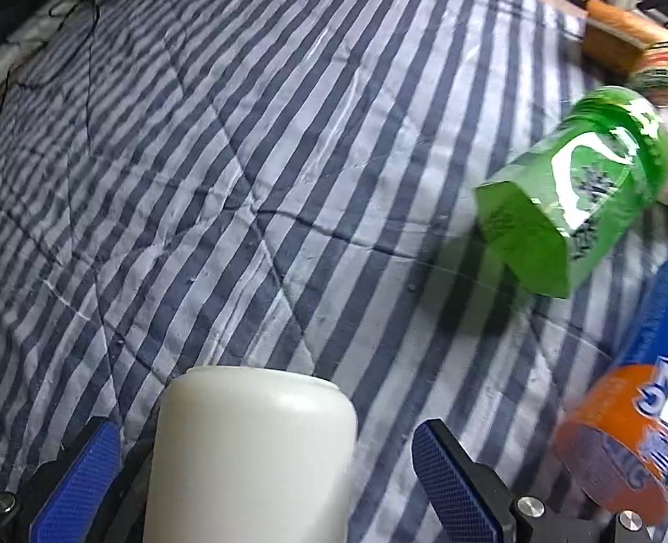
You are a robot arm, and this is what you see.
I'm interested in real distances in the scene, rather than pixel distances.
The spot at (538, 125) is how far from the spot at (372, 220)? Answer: approx. 0.137 meters
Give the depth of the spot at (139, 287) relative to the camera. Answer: approx. 0.199 meters
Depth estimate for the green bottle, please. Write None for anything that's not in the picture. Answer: approx. 0.139 meters
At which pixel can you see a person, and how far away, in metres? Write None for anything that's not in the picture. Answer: None
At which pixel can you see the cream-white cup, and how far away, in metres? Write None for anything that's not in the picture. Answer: (246, 515), 0.095 meters
